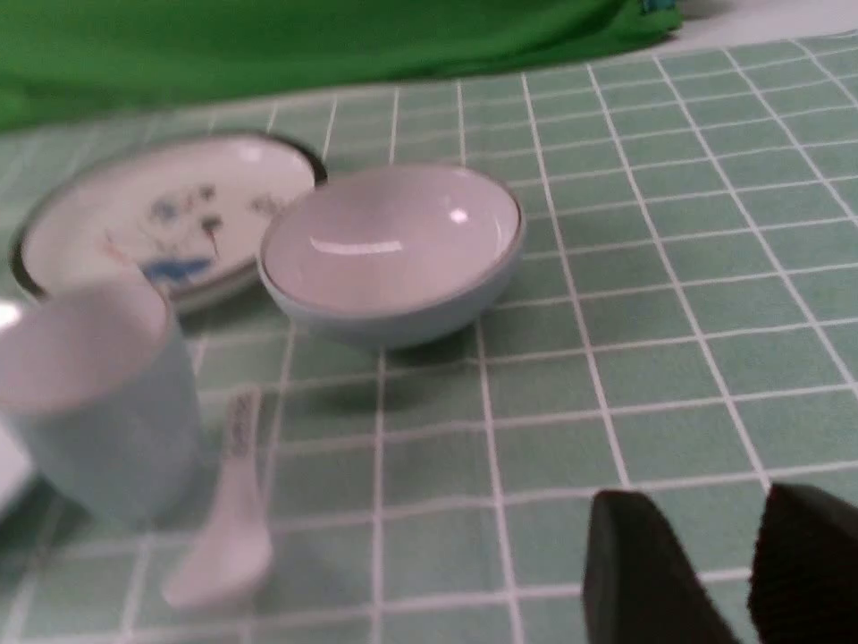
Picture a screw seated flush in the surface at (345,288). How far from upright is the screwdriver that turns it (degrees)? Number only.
51

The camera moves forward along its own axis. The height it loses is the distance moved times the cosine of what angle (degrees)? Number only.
52

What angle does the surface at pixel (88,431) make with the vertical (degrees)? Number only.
2

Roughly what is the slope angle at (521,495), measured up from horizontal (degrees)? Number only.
0

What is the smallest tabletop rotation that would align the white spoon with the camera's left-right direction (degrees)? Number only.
76

